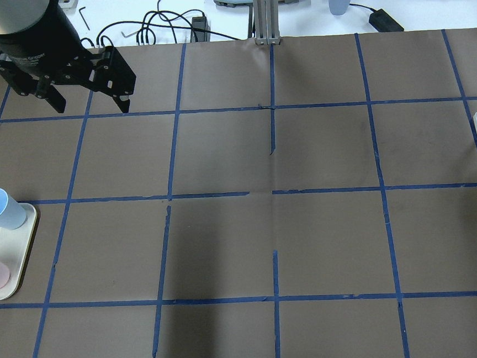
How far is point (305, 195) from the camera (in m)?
0.874
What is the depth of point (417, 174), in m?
0.881
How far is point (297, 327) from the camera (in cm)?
76.2
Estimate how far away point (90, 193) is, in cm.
90.7
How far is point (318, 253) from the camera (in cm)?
82.2
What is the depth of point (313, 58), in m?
1.040
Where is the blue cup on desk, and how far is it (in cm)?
(337, 7), 118.4 cm
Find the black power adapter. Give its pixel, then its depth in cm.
(379, 19), 117.2 cm
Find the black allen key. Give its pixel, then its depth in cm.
(80, 9), 129.1 cm
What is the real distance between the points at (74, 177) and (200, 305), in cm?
45.2
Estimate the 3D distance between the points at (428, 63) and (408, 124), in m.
0.199
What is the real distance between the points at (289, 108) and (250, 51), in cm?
21.7
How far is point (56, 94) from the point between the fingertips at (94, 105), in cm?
4.8
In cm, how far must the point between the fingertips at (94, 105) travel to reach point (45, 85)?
7.5
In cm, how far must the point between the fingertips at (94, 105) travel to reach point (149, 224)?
38.2
